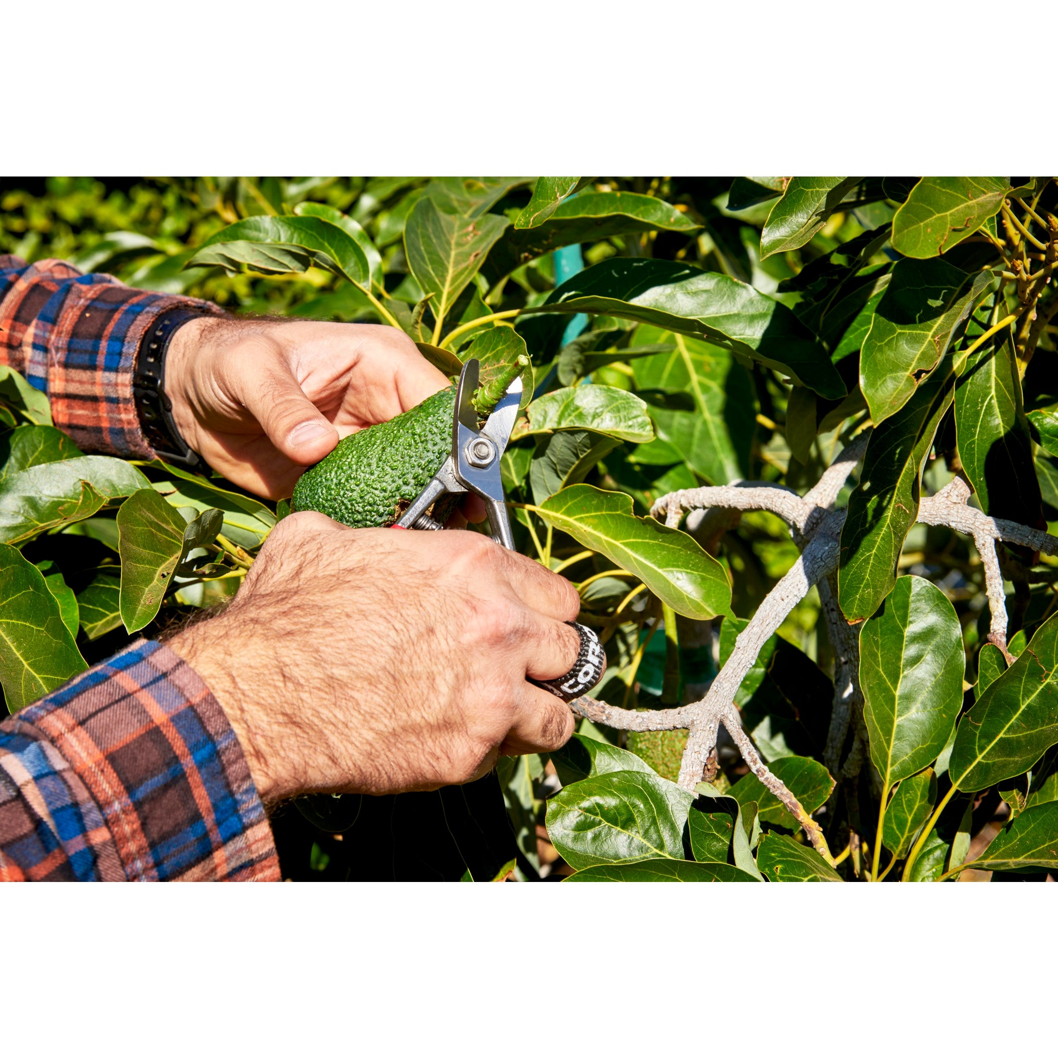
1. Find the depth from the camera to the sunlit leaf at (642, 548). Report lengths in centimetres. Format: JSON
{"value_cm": 58.2}
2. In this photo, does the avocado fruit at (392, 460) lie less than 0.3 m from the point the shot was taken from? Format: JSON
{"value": false}
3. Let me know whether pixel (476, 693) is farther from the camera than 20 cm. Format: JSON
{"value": true}
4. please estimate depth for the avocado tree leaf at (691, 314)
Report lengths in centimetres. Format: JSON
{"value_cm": 59.4}
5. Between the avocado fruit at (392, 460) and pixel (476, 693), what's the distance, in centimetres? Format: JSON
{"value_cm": 9.8}
